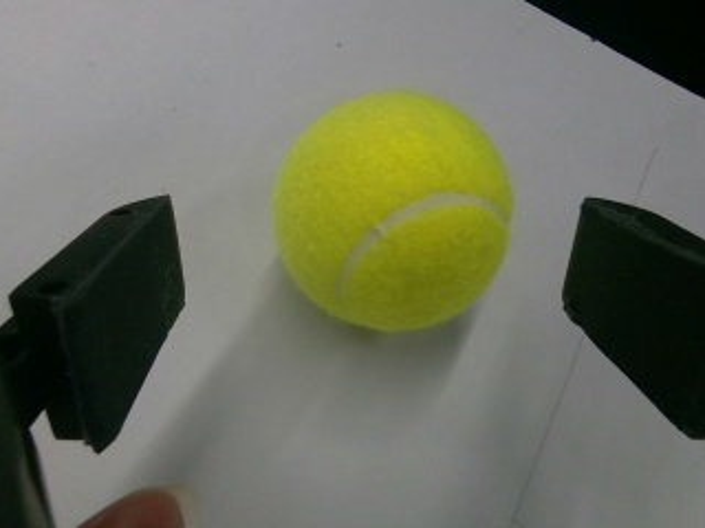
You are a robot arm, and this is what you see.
point column 234, row 507 camera range:
0.123 m.
farther target (point column 346, row 84, the ball at column 395, row 207):
Point column 346, row 84.
camera range to point column 697, row 249:
0.074 m.
viewer distance to point column 448, row 333:
0.161 m.
camera depth of point column 532, row 168:
0.209 m.
line length point column 346, row 84 to the ball at column 395, row 207:
0.123 m.
depth to point column 53, row 276:
0.068 m.
